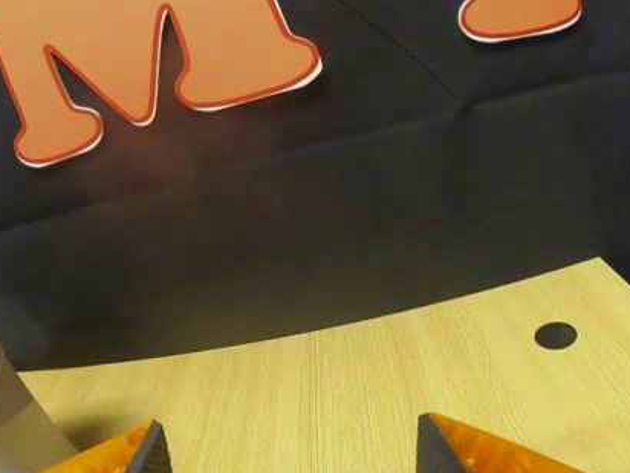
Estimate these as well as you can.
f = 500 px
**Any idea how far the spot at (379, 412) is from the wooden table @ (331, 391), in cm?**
Roughly 7.8 cm.

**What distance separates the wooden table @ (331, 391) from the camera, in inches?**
Roughly 23.9 in.

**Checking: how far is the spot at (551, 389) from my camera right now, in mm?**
509 mm from the camera.

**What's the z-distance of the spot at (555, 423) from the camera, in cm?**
Roughly 46.3 cm.

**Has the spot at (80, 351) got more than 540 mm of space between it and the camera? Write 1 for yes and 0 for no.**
1

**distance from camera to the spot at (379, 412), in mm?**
Looks like 555 mm.

